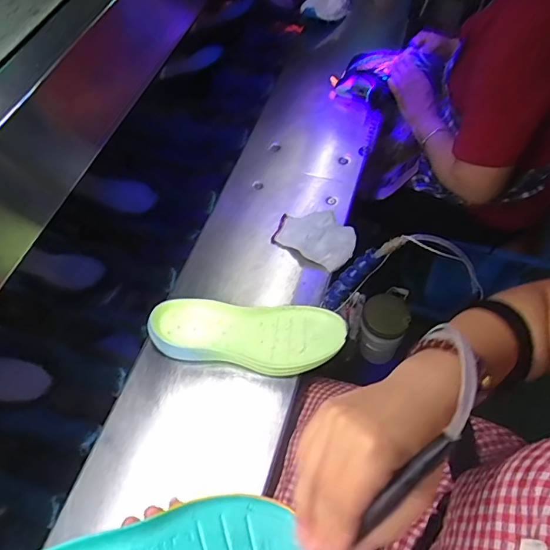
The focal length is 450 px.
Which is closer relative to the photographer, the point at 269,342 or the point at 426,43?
the point at 269,342

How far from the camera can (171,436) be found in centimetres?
63.2

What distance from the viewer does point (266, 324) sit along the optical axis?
67.9cm

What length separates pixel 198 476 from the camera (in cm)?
61.6

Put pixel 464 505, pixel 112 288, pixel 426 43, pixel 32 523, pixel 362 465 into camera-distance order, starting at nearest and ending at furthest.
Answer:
pixel 362 465
pixel 464 505
pixel 32 523
pixel 112 288
pixel 426 43

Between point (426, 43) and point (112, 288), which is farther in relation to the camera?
point (426, 43)

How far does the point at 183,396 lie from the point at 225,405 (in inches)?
2.41

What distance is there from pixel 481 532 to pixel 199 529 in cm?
18.7

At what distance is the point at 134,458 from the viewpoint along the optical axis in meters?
0.613

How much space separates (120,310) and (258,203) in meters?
0.309

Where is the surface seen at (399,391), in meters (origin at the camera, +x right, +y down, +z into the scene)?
(0.079, 0.073, 0.285)

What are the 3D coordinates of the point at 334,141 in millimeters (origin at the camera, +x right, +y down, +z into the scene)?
(120, -268, 912)

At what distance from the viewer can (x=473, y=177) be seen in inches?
29.23

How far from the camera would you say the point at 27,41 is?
1.287 ft

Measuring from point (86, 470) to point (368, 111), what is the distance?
838 mm

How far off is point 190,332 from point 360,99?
0.618 m

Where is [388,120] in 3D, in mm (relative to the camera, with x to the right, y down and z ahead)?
(259, -351, 1028)

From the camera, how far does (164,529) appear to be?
30.2cm

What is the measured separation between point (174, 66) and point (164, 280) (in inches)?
22.83

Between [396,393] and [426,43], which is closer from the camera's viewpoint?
[396,393]

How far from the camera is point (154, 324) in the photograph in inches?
26.03

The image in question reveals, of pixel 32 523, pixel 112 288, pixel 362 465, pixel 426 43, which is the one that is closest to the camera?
pixel 362 465

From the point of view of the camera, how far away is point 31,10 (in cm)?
42.1
